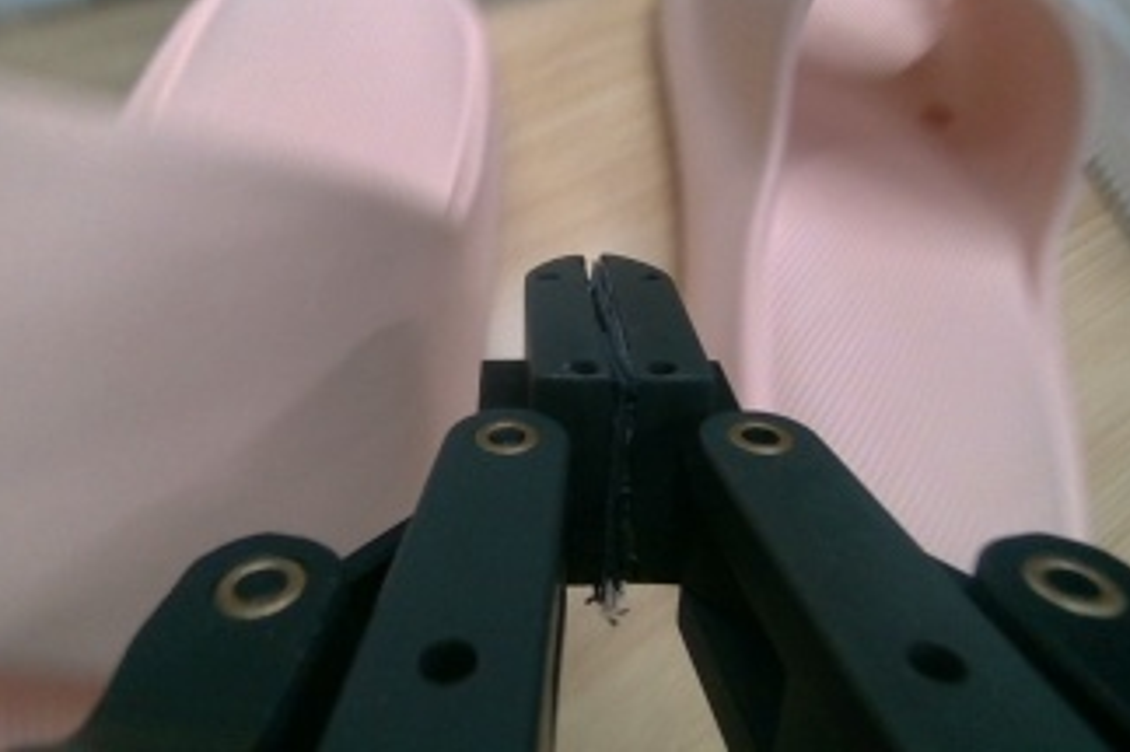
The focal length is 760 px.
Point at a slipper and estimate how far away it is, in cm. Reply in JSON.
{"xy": [879, 61], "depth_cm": 24.6}
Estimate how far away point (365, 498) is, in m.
0.164
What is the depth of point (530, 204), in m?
0.216
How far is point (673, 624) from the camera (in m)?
0.161
